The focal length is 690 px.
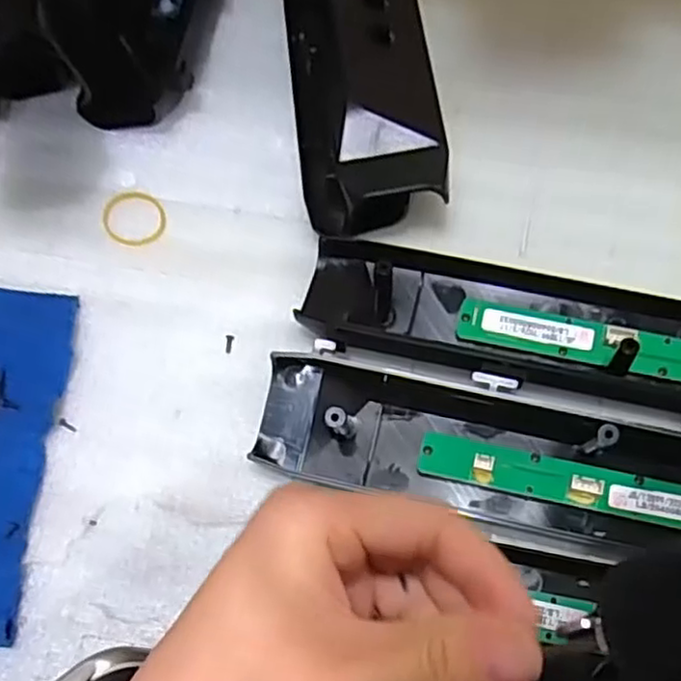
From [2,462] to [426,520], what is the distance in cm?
20.1

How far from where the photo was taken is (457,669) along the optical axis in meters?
0.154

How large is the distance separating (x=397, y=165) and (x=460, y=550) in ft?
0.638

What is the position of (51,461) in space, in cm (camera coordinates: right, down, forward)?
(-12.4, 5.6, 30.2)

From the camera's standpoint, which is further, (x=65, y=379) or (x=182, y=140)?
(x=182, y=140)

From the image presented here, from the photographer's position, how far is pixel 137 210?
0.364 m

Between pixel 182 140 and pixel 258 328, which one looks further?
pixel 182 140

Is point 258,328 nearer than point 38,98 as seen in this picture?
Yes

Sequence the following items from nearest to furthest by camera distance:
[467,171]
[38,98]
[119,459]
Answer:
[119,459], [467,171], [38,98]

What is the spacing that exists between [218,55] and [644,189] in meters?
0.230

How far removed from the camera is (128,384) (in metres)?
0.320

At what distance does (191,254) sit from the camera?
13.86 inches

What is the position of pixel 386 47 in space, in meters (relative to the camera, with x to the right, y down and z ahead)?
(0.023, -0.126, 0.358)

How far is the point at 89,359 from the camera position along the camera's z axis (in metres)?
0.326

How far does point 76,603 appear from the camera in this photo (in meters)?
0.266

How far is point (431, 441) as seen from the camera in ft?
0.938

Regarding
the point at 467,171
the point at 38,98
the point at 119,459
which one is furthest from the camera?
the point at 38,98

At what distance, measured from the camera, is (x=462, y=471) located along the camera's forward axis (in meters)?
0.279

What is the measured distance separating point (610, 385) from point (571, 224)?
4.05 inches

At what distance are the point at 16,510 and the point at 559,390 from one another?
0.232m

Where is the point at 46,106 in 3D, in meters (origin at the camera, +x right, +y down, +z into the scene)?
(-0.148, -0.109, 0.403)

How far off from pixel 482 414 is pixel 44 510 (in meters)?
0.189

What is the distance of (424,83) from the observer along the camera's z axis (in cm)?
34.9
